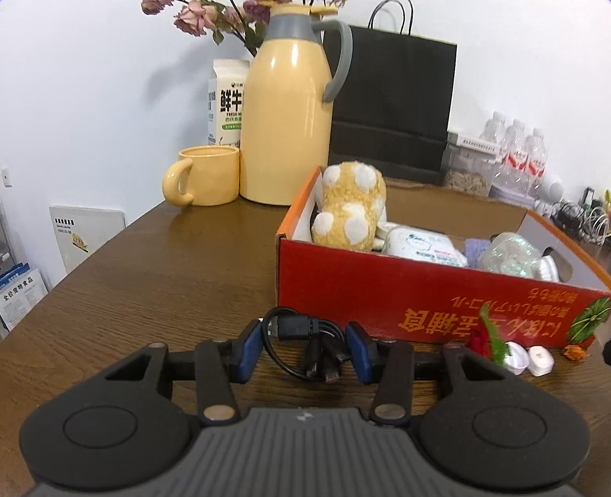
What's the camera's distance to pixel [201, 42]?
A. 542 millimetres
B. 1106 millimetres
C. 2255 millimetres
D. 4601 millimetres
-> A
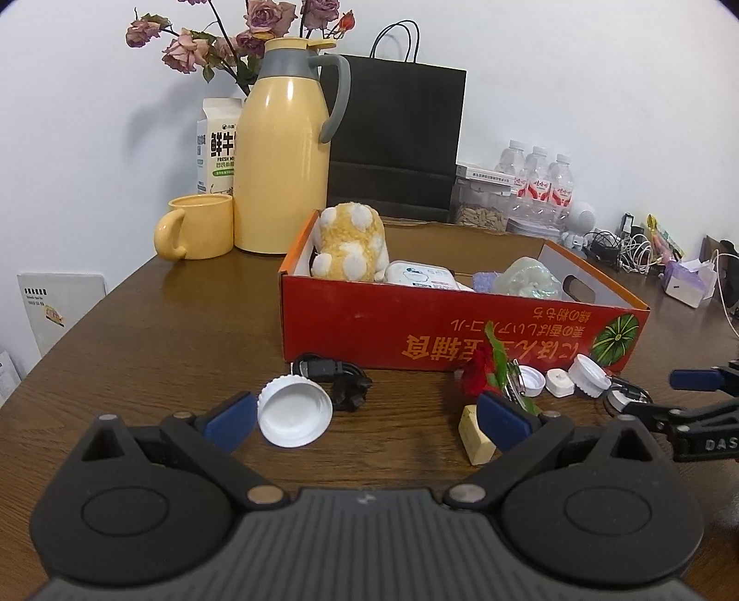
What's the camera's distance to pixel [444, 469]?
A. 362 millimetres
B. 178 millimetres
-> B
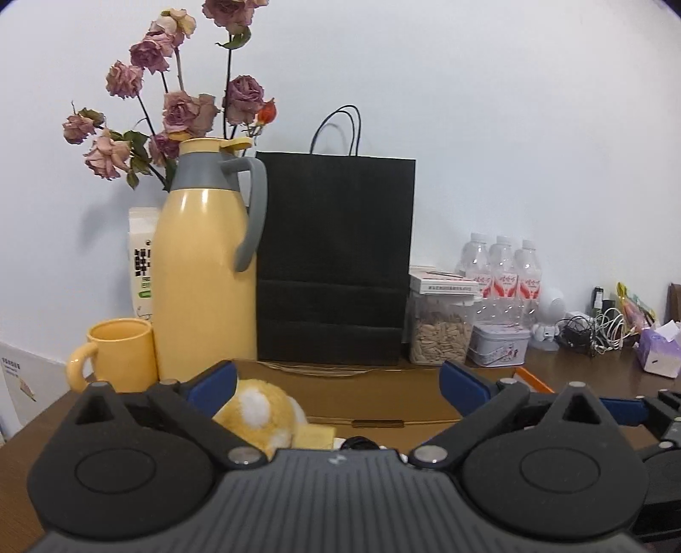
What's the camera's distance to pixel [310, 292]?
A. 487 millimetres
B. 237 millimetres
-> A
